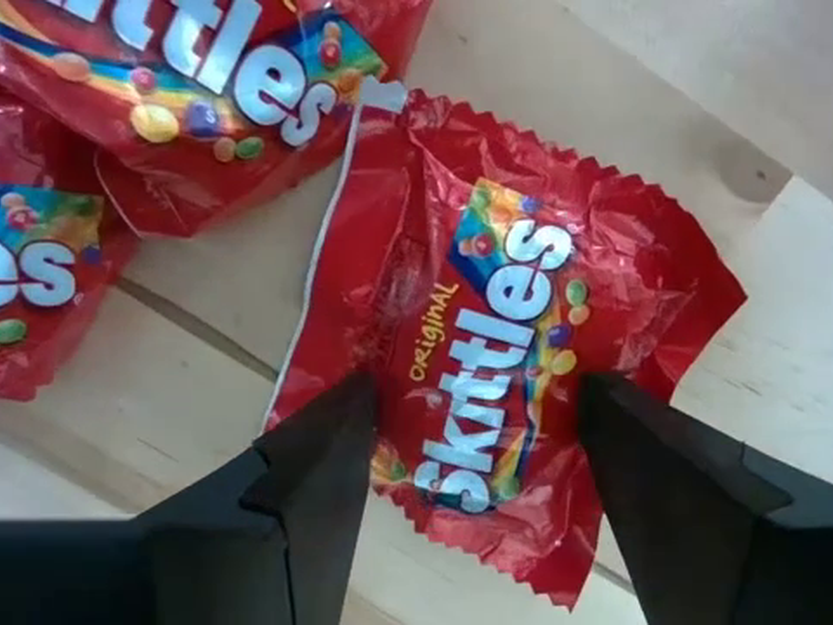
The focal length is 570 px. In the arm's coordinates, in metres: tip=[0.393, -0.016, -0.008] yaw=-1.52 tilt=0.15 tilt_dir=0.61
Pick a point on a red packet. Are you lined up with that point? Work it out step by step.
Red packet: at (9, 236)
Where the gripper would land: (494, 404)
Gap right in the picture ≈ -0.074 m
Gap up in the picture ≈ 0.034 m
Picture right, in the arm's axes = (cos(yaw), sin(yaw)) = (cos(-1.52), sin(-1.52)) = (0.051, -0.999)
Picture up, in the arm's axes = (-sin(yaw), cos(yaw)) = (0.999, 0.051)
Move = gap right × picture right + gap up × picture up = -0.074 × (0.051, -0.999) + 0.034 × (0.999, 0.051) = (0.030, 0.076) m
Target = tip + move = (0.393, -0.016) + (0.030, 0.076) = (0.423, 0.060) m
Distance to move = √(0.030² + 0.076²) = 0.082 m
Lined up (within 0.02 m)? 0.082 ≥ 0.02, so no
